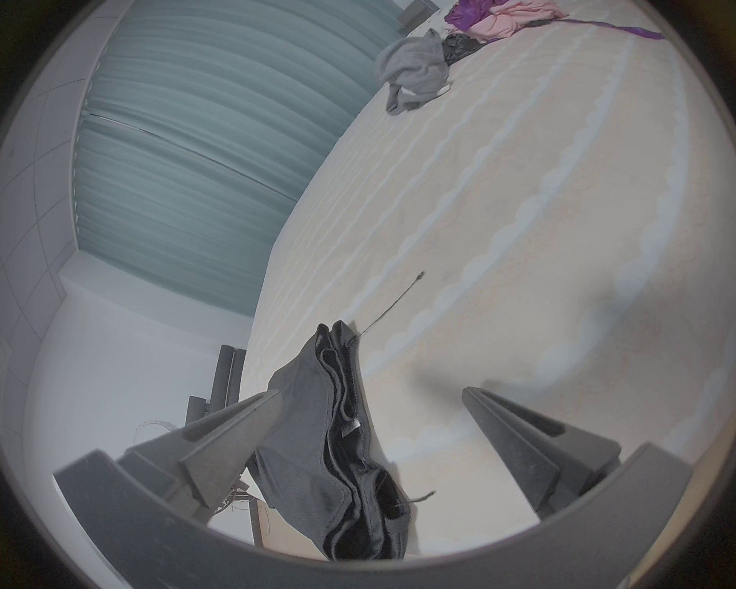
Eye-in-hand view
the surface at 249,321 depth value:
227.0cm
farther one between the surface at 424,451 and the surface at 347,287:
the surface at 347,287
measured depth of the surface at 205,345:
182.3cm
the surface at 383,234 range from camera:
23.3cm
